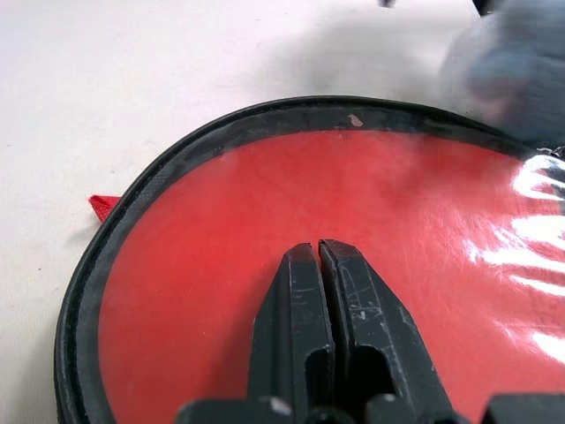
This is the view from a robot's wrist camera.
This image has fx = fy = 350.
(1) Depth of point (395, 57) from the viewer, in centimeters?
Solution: about 24.3 cm
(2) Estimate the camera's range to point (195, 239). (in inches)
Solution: about 4.4 in
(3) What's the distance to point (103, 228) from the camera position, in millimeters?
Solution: about 112 mm
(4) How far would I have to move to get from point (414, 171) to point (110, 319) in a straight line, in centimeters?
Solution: about 11.4 cm
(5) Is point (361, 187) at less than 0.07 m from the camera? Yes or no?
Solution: no
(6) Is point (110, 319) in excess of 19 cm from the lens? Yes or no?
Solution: no
